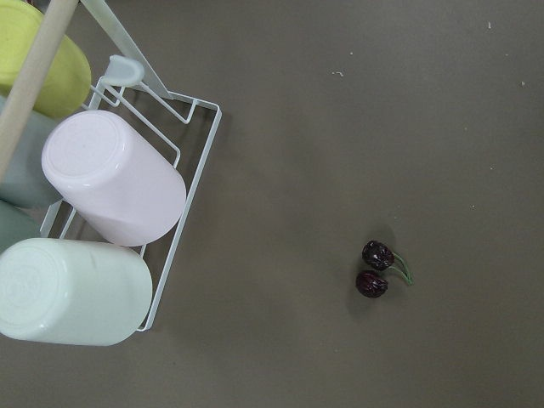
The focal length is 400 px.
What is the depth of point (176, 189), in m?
0.292
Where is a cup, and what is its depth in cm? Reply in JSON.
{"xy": [70, 292], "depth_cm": 21.9}
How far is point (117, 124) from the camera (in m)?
0.238
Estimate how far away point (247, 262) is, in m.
0.373
